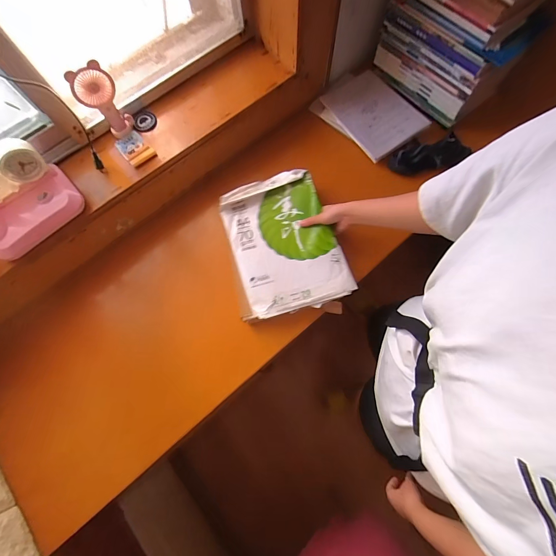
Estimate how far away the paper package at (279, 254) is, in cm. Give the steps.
Edges: (283, 171), (314, 307)
True size ≈ 33.8 cm
Size in the image = √((314 − 283)² + (307 − 171)²) = 139 px
Focal length ≈ 290 px
Distance = focal length × true size ÷ size in the image = 290 × 33.8 ÷ 139 = 70.5 cm
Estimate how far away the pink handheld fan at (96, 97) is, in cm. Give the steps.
Edges: (87, 61), (125, 136)
True size ≈ 18.2 cm
Size in the image = √((125 − 87)² + (136 − 61)²) = 84 px
Distance = focal length × true size ÷ size in the image = 290 × 18.2 ÷ 84 = 62.8 cm
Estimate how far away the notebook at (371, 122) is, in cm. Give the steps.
Edges: (335, 85), (404, 143)
True size ≈ 25.4 cm
Size in the image = √((404 − 335)² + (143 − 85)²) = 90 px
Distance = focal length × true size ÷ size in the image = 290 × 25.4 ÷ 90 = 81.8 cm
